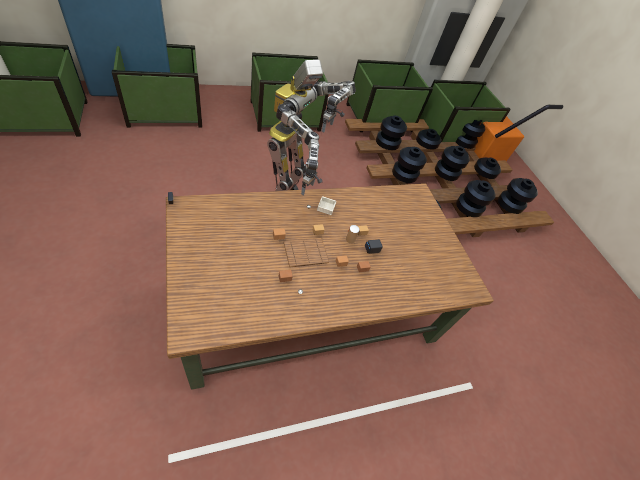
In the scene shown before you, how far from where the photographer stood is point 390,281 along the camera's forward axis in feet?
7.683

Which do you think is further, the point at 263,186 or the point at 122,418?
the point at 263,186

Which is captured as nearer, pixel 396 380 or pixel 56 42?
pixel 396 380

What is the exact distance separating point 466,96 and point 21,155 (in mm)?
5109

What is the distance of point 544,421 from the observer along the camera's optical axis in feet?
9.138

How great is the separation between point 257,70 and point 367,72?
1488 millimetres

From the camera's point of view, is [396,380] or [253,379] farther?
[396,380]

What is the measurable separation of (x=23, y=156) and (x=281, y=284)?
3061mm

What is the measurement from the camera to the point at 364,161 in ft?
14.224

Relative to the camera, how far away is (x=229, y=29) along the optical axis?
14.032 ft

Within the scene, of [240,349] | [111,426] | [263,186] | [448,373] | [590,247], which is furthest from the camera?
[590,247]

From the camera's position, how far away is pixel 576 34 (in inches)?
162.37

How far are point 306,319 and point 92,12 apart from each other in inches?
145.26

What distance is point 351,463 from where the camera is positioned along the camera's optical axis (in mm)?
2383

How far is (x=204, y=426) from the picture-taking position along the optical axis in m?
2.363

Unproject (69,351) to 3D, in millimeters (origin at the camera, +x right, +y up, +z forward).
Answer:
(-1706, -759, 2494)

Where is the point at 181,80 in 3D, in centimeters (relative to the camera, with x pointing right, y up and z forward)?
(-139.9, 161.1, 370.0)

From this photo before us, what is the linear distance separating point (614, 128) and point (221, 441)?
469.2 centimetres

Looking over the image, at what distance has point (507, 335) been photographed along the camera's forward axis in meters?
3.200

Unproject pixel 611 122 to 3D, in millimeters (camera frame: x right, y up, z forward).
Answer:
(3069, 1237, 3856)

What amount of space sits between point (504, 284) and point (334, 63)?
3.511m

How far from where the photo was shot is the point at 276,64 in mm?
4337

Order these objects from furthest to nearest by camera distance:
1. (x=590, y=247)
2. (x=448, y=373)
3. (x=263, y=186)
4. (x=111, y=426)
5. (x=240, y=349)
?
(x=590, y=247)
(x=263, y=186)
(x=448, y=373)
(x=240, y=349)
(x=111, y=426)
